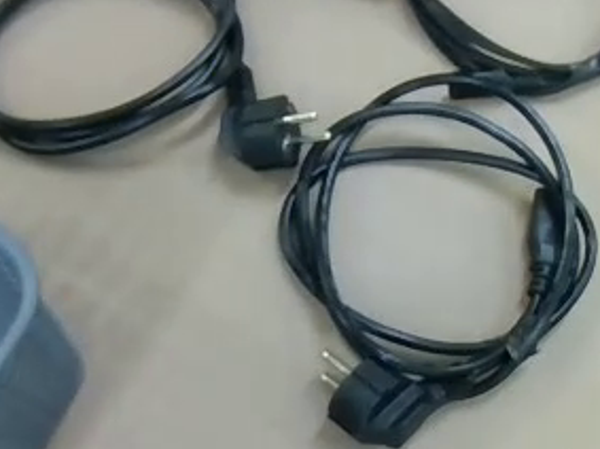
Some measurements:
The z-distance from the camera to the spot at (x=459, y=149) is 40.6 cm.
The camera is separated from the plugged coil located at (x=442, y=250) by 39.2 cm.
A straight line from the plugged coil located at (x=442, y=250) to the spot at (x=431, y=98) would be 9.2 cm long.
